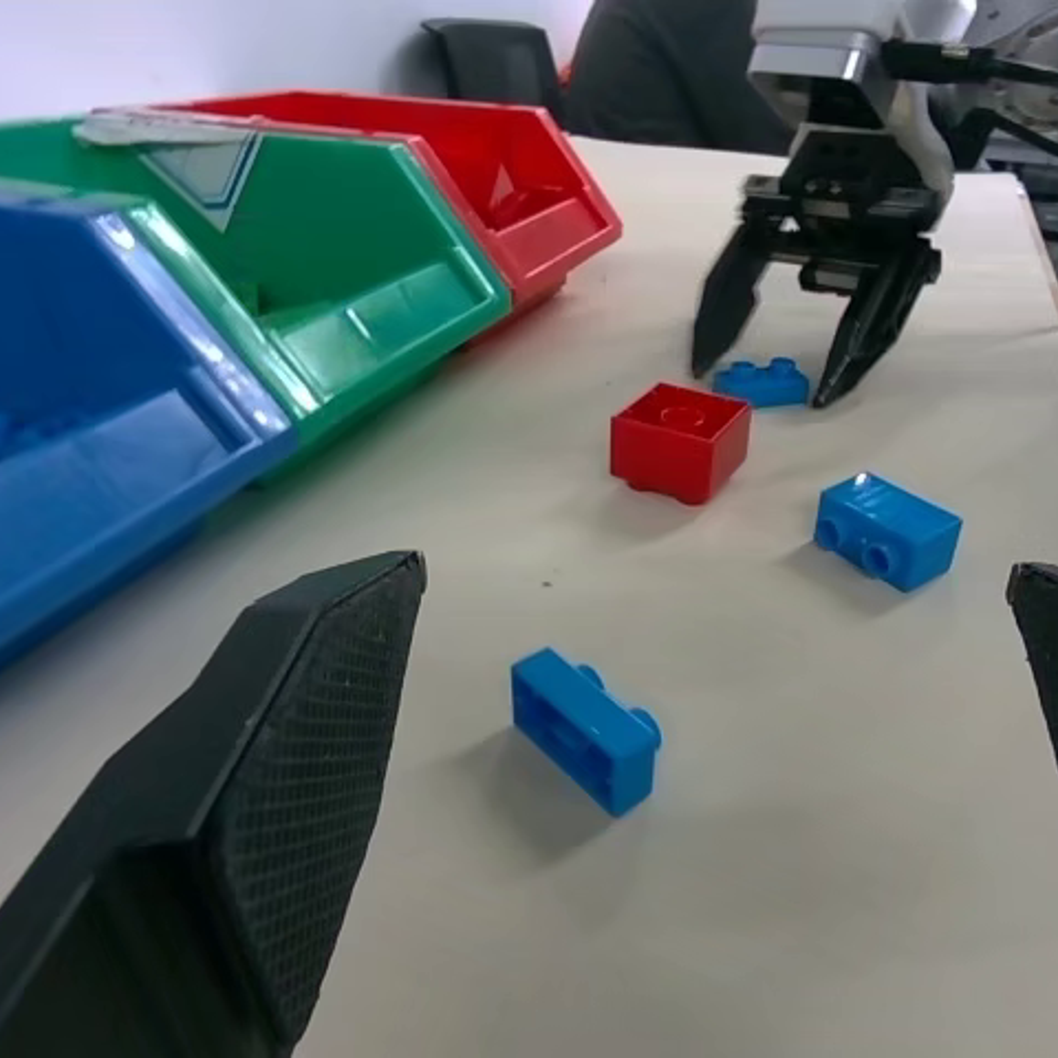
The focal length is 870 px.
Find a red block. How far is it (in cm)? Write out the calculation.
Position in the image: (682, 439)
Edge pixels: (610, 426), (743, 459)
Size in the image = sqrt((743 - 610)^2 + (459 - 426)^2) = 137 px
Actual size ≈ 4.1 cm
Distance = focal length * actual size / size in the image = 870 * 4.1 / 137 = 26.0 cm
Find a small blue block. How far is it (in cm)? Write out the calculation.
Position in the image: (779, 384)
Edge pixels: (713, 387), (807, 379)
Size in the image = sqrt((807 - 713)^2 + (387 - 379)^2) = 94 px
Actual size ≈ 3.3 cm
Distance = focal length * actual size / size in the image = 870 * 3.3 / 94 = 30.5 cm
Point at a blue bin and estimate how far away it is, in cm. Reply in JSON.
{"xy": [113, 419], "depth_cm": 18.3}
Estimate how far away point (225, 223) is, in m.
0.33
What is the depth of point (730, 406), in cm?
26.4
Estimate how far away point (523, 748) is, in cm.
17.1
